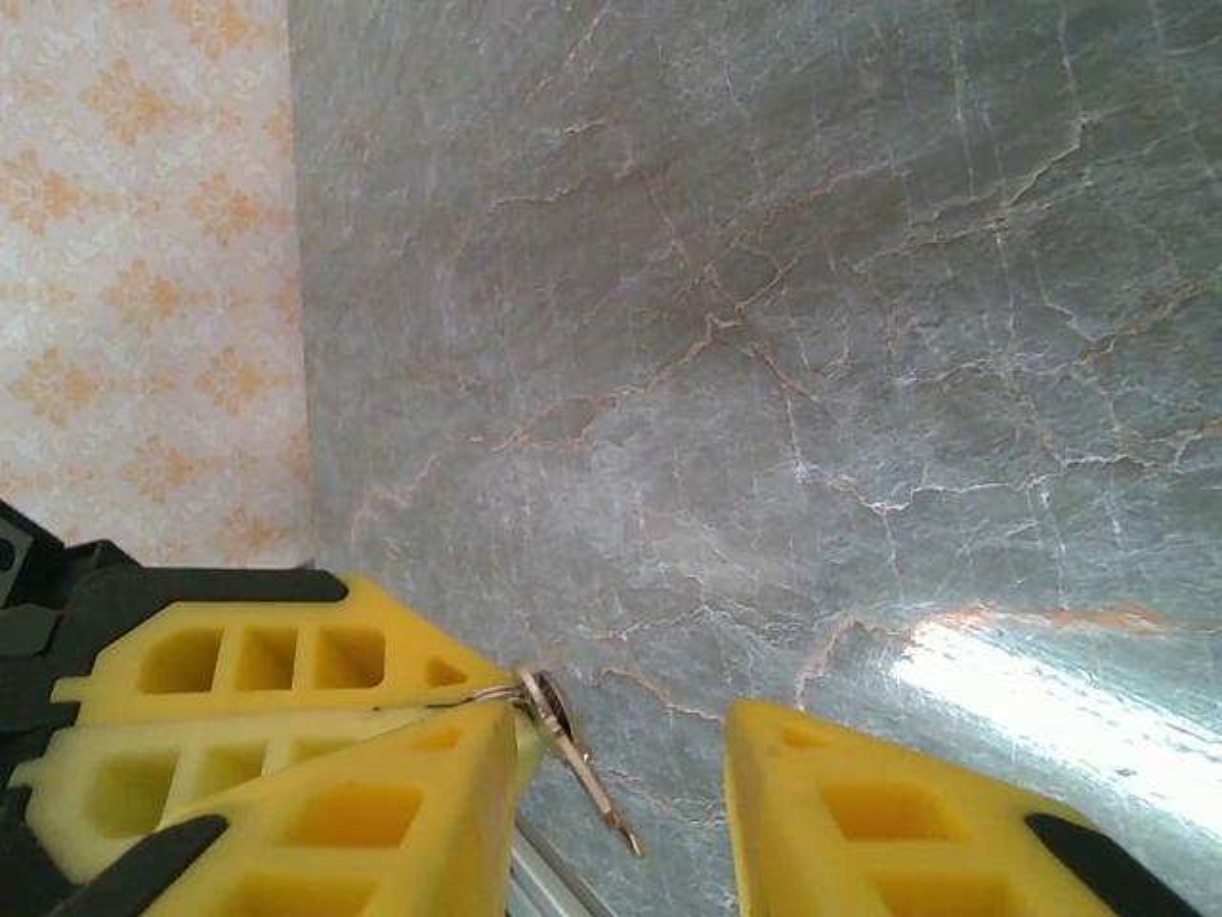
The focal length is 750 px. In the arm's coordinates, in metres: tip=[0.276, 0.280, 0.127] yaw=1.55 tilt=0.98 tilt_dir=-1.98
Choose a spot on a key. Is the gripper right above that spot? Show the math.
Key: pixel (573, 749)
Where the gripper would land: (1040, 579)
Error right in the picture ≈ -0.015 m
Error up in the picture ≈ -0.009 m
Picture right, in the arm's axes = (cos(yaw), sin(yaw)) = (cos(1.55), sin(1.55)) = (0.021, 1.000)
Picture up, in the arm's axes = (-sin(yaw), cos(yaw)) = (-1.000, 0.021)
Move = error right × picture right + error up × picture up = -0.015 × (0.021, 1.000) + (-0.009) × (-1.000, 0.021) = (0.009, -0.015) m
Target = tip + move = (0.276, 0.280) + (0.009, -0.015) = (0.285, 0.265) m
Length of the move = √(0.009² + (-0.015)²) = 0.017 m
Lined up (within 0.02 m)? 0.017 < 0.02, so yes
